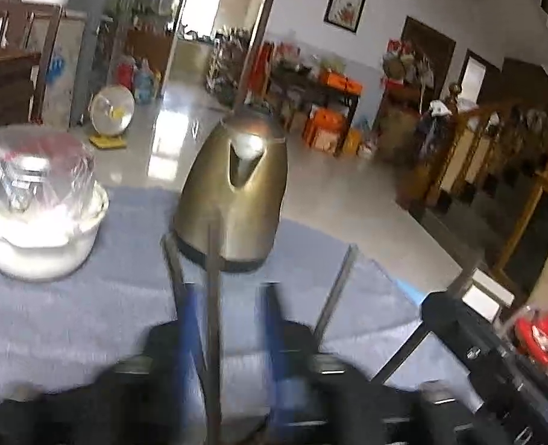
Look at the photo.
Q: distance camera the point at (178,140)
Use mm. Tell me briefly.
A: In this image, the depth of the point at (178,140) is roughly 2874 millimetres.
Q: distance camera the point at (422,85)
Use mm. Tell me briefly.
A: In this image, the depth of the point at (422,85) is roughly 4712 millimetres.
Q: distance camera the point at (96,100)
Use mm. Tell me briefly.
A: In this image, the depth of the point at (96,100) is roughly 2134 millimetres.
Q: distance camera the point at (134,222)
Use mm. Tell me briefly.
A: In this image, the depth of the point at (134,222) is roughly 560 millimetres.
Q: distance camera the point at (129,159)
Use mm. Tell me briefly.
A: In this image, the depth of the point at (129,159) is roughly 2234 millimetres.
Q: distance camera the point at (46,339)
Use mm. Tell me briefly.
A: In this image, the depth of the point at (46,339) is roughly 306 millimetres.
